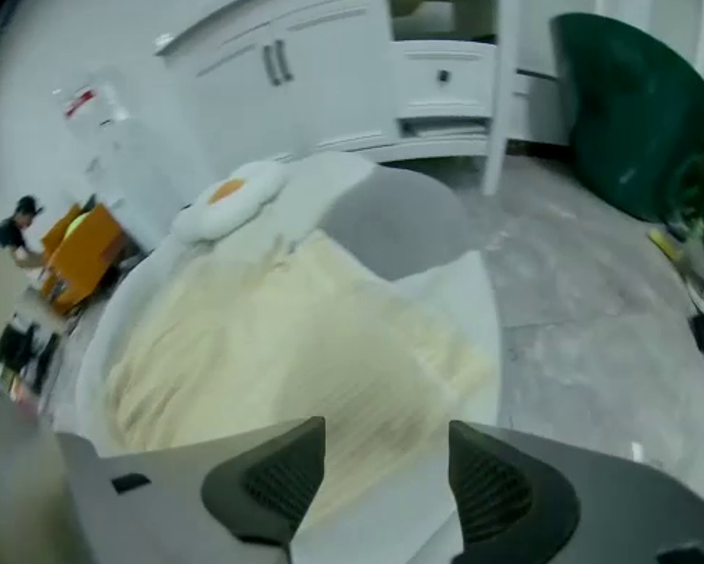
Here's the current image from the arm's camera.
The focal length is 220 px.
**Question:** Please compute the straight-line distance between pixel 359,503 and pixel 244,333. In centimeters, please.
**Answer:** 19.4 centimeters

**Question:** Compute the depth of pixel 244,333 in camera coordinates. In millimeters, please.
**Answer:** 225 millimeters

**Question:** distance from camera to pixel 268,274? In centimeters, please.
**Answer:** 30.4 centimeters

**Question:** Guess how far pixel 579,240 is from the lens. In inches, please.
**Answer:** 18.5 inches

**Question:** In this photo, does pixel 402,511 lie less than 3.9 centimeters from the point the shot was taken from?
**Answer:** No

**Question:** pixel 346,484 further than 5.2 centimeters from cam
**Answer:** Yes

